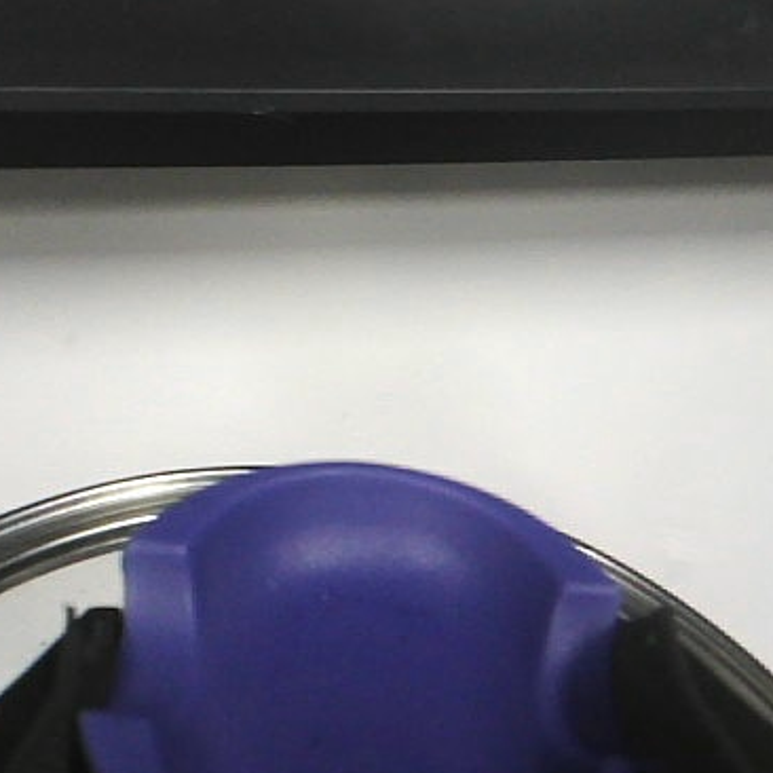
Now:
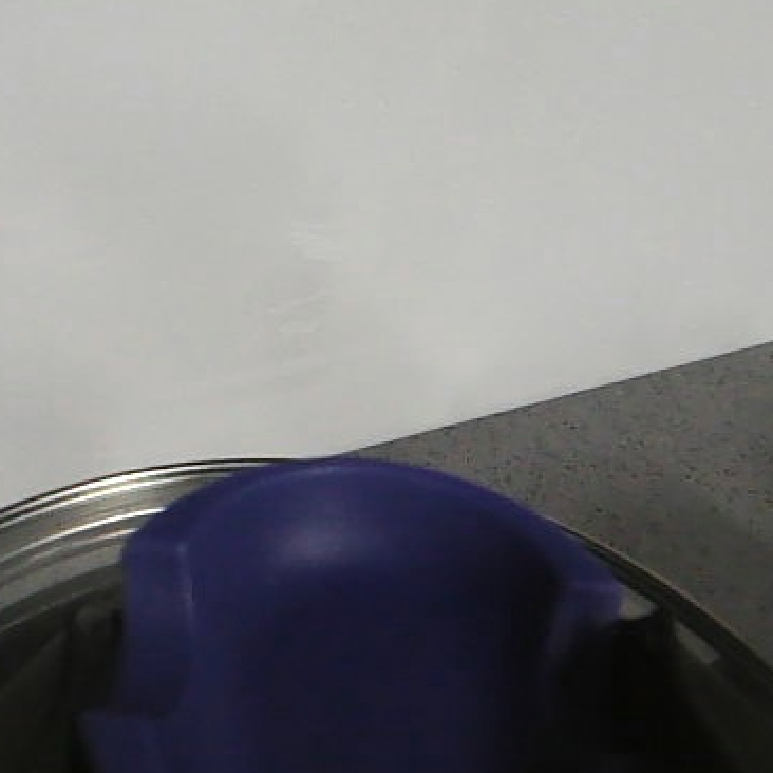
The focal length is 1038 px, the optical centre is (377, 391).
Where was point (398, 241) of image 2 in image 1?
[747, 551]
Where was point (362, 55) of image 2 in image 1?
[734, 412]
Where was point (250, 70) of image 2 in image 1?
[649, 422]
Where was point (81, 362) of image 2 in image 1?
hidden
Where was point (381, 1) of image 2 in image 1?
[752, 374]
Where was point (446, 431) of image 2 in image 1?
out of view
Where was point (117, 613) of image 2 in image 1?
on the gripper
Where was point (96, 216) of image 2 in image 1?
hidden
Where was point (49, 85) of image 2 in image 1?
[512, 433]
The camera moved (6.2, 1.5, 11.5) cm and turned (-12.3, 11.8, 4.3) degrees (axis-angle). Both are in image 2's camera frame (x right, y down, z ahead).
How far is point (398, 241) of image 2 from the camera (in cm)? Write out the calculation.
In image 1: (747, 551)
Lens distortion: small
Without the rotation = (747, 551) rotated by (12.3, -11.8, -4.3) degrees = (519, 305)
Disparity in x = 519 − 398 = 121 px
Pixels from centre = 519 − 377 = 142 px
Depth = (focal length × move right − pixels from centre × move ahead) / disparity = (1038 × 6.2 − 142 × 11.5) / 121 = (6435.6 − 1633) / 121 = 4802.6 / 121 = 39.7 cm
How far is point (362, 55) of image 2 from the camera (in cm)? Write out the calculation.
In image 1: (734, 412)
Lens distortion: small
Without the rotation = (734, 412) rotated by (12.3, -11.8, -4.3) degrees = (504, 172)
Disparity in x = 504 − 362 = 142 px
Pixels from centre = 504 − 377 = 127 px
Depth = (focal length × move right − pixels from centre × move ahead) / disparity = (1038 × 6.2 − 127 × 11.5) / 142 = (6435.6 − 1460.5) / 142 = 4975.1 / 142 = 35.0 cm
